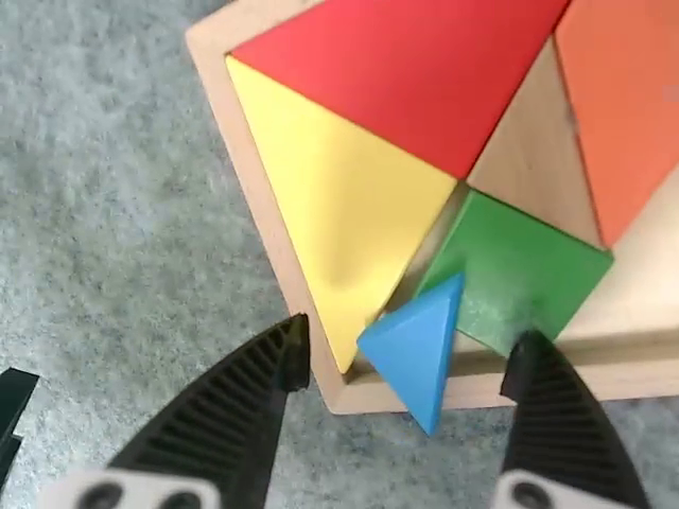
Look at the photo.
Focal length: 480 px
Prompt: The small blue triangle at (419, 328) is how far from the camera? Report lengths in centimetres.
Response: ~13.0 centimetres

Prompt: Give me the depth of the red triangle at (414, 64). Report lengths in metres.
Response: ~0.115 metres

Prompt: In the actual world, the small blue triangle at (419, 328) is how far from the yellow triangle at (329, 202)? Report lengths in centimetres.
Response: ~4.4 centimetres

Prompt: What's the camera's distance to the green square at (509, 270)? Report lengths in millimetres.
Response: ~122 millimetres

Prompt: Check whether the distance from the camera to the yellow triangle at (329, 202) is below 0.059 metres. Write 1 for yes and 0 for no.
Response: 0

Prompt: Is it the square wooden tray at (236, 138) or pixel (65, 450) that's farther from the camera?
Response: pixel (65, 450)

